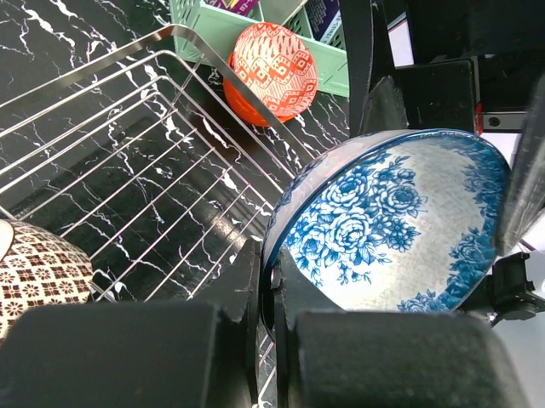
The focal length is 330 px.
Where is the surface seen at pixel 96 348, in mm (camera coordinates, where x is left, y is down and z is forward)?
(17, 13, 31)

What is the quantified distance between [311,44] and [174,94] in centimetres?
19.9

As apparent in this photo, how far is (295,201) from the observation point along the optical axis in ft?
0.379

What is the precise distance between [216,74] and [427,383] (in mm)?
484

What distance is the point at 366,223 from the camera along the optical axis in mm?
169

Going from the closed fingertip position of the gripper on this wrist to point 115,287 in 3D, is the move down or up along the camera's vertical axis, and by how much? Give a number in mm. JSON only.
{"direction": "down", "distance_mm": 57}

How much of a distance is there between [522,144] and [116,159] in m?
0.344

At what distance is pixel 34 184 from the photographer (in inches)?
11.89

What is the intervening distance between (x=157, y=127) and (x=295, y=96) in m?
0.185

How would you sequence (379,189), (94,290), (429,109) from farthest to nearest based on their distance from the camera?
1. (94,290)
2. (429,109)
3. (379,189)

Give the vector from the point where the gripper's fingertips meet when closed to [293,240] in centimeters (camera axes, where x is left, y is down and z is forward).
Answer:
(-1.1, -0.3, 0.6)

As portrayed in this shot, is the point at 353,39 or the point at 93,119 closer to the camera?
the point at 353,39

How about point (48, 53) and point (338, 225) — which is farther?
point (48, 53)

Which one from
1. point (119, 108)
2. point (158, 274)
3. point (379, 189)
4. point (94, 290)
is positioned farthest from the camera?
point (119, 108)

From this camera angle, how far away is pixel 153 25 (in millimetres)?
428

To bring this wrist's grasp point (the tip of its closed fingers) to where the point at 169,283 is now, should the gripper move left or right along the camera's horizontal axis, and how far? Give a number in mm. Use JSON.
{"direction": "left", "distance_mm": 105}

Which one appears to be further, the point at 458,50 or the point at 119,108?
the point at 119,108

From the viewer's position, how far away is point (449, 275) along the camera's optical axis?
17.1 centimetres

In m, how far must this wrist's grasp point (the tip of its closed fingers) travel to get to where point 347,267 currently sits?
0.049

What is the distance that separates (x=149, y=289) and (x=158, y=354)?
0.318m

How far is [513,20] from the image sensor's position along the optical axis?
14.1 centimetres

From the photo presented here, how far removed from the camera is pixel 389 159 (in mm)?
148

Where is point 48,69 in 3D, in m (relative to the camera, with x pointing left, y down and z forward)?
(0.234, -0.143, 0.340)

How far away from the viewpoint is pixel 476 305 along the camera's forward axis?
20.92 inches

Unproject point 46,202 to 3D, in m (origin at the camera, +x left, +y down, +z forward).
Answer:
(0.209, -0.004, 0.302)

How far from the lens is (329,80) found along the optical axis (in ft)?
1.794

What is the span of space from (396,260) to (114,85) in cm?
35.7
